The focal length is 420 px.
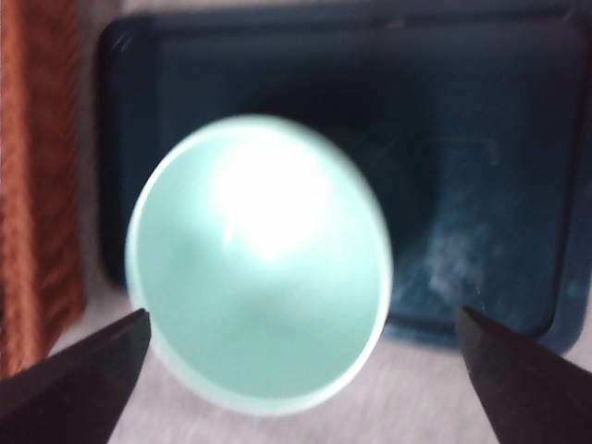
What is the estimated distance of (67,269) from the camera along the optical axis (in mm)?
257

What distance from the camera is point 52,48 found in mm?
226

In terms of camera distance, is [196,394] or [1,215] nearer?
[1,215]

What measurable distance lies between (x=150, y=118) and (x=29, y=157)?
6.6 centimetres

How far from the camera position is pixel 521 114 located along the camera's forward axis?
18.3 cm

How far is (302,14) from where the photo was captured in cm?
20.7

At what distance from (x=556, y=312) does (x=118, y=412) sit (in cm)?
18.0

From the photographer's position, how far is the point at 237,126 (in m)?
0.169

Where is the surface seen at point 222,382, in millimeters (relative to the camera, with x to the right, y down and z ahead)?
(-38, 76, 197)

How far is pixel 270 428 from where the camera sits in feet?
0.836

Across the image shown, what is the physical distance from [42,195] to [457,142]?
0.704 feet

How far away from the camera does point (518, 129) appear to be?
184 millimetres

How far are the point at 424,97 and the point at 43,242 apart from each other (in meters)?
0.212

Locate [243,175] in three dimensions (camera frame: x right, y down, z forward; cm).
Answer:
(-3.0, -2.3, 21.2)

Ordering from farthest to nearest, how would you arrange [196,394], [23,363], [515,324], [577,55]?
[196,394], [23,363], [515,324], [577,55]

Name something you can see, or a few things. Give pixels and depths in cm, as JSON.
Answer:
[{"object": "basket", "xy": [37, 185], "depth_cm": 21.9}, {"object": "tray", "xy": [481, 185], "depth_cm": 19.2}, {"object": "bowl", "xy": [260, 268], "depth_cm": 23.6}]

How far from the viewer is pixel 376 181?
0.682ft

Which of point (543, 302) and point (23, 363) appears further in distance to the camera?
point (23, 363)
